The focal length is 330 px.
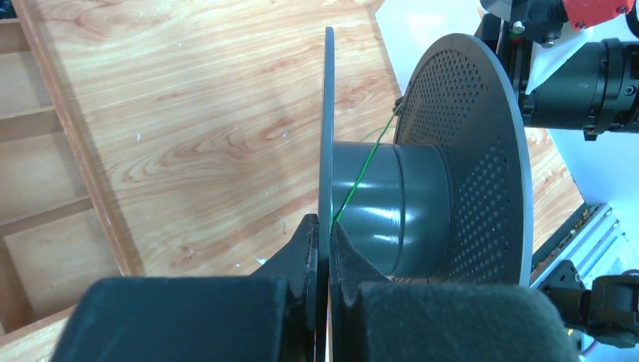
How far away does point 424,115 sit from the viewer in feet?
0.629

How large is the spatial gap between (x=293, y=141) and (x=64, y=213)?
248 mm

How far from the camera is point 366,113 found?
478 millimetres

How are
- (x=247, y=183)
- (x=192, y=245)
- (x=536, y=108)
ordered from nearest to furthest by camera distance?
(x=536, y=108), (x=192, y=245), (x=247, y=183)

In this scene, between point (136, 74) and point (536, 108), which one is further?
point (136, 74)

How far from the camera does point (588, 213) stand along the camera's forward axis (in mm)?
677

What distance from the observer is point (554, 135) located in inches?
28.37

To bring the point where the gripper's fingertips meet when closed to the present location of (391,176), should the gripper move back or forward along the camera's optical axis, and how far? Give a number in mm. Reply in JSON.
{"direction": "forward", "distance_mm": 18}

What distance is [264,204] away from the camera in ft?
1.272

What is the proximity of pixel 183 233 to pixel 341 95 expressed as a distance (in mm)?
278

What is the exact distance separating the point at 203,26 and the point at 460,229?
0.401 metres

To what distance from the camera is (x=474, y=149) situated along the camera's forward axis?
13.8 cm

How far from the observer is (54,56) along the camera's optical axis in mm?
330

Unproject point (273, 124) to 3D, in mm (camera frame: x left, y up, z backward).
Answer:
(65, 76, -415)

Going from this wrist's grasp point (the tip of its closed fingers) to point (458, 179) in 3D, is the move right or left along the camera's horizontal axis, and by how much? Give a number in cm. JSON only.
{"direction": "right", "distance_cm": 6.2}

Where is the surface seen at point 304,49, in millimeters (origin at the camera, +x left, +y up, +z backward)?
(30, 190, -458)

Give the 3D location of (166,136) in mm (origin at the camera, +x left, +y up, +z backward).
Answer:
(177, 53, -359)

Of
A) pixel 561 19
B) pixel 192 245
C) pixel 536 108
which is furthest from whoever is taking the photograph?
pixel 192 245

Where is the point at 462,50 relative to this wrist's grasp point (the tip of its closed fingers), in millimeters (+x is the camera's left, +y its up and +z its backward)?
(-66, 82, -5)

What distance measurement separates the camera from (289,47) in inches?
17.67

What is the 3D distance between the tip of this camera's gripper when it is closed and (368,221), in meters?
0.024

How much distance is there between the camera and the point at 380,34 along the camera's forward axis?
0.524 meters

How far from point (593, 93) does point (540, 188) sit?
1.582ft

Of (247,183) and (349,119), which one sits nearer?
(247,183)

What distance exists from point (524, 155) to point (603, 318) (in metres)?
0.481

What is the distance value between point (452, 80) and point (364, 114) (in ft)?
1.045

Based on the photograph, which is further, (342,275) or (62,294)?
(62,294)
